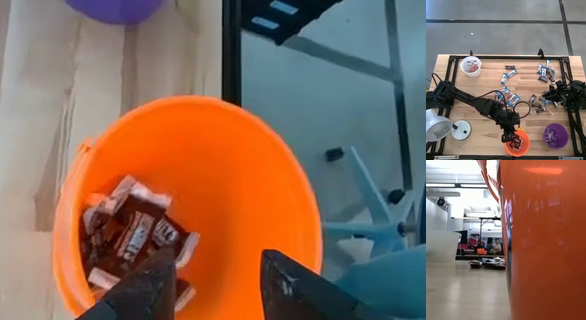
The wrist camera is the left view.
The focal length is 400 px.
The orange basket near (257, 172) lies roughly 0.145 m from the fingertips.
